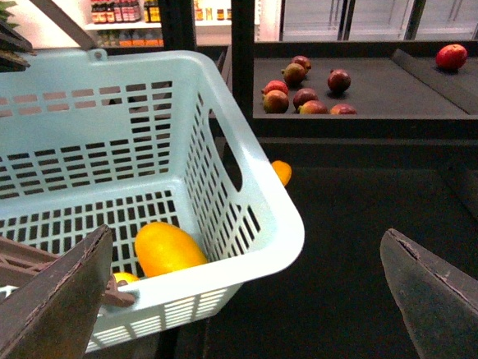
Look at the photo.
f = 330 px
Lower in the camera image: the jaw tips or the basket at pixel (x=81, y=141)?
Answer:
the jaw tips
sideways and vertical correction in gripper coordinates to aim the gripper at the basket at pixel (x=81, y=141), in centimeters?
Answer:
18 to the left, 11 down
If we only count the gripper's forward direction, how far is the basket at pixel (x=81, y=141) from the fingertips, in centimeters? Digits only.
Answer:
29
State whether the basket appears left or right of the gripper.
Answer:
left
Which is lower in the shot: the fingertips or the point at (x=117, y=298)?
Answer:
the point at (x=117, y=298)
